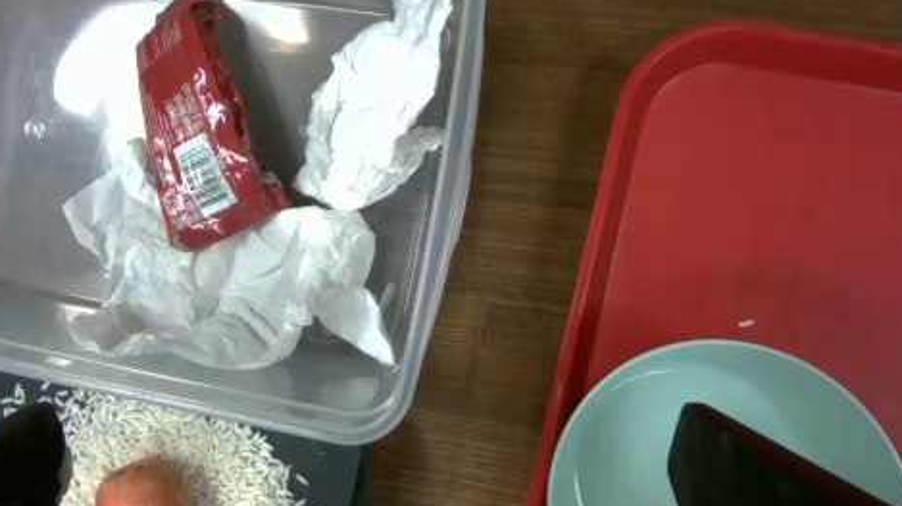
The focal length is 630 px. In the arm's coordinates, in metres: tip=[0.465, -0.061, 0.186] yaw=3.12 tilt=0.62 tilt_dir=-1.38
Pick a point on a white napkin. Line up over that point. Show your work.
White napkin: at (366, 149)
Spot straight below the gripper: (413, 376)
Offset right in the image: about -0.024 m
Offset up in the image: about 0.084 m
Image right, in the arm's axes = (cos(yaw), sin(yaw)) = (cos(3.12), sin(3.12)) = (-1.000, 0.022)
Image up, in the arm's axes = (-sin(yaw), cos(yaw)) = (-0.022, -1.000)
Move = offset right * image right + offset up * image up = -0.024 * (-1.000, 0.022) + 0.084 * (-0.022, -1.000) = (0.022, -0.085) m
Goal = tip + move = (0.465, -0.061) + (0.022, -0.085) = (0.487, -0.146) m
Distance to move = sqrt(0.022^2 + (-0.085)^2) = 0.088 m
Lined up to begin with (within 0.02 m)? 0.088 >= 0.02, so no
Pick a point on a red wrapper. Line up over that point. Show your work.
Red wrapper: at (222, 195)
Spot straight below the gripper: (413, 376)
Offset right in the image: about -0.085 m
Offset up in the image: about 0.065 m
Image right, in the arm's axes = (cos(yaw), sin(yaw)) = (cos(3.12), sin(3.12)) = (-1.000, 0.022)
Image up, in the arm's axes = (-sin(yaw), cos(yaw)) = (-0.022, -1.000)
Move = offset right * image right + offset up * image up = -0.085 * (-1.000, 0.022) + 0.065 * (-0.022, -1.000) = (0.084, -0.067) m
Goal = tip + move = (0.465, -0.061) + (0.084, -0.067) = (0.549, -0.128) m
Distance to move = sqrt(0.084^2 + (-0.067)^2) = 0.107 m
Lined up to begin with (within 0.02 m)? 0.107 >= 0.02, so no
